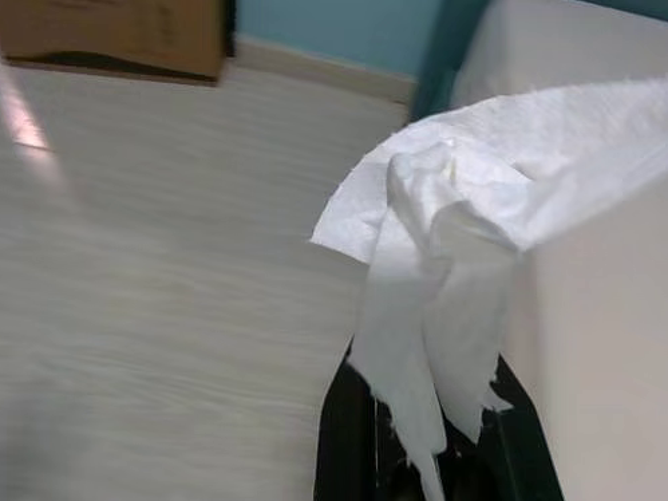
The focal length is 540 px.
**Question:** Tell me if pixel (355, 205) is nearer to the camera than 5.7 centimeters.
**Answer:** No

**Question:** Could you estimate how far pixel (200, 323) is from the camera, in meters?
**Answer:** It's roughly 0.876 meters from the lens.

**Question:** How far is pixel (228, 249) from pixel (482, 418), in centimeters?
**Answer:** About 89.6 centimeters, straight-line.

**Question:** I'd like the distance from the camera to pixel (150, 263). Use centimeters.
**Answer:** 91.4 centimeters from the camera.

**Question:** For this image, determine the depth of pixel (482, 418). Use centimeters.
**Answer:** 6.8 centimeters from the camera.

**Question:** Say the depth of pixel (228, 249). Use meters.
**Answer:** Close to 0.942 meters.

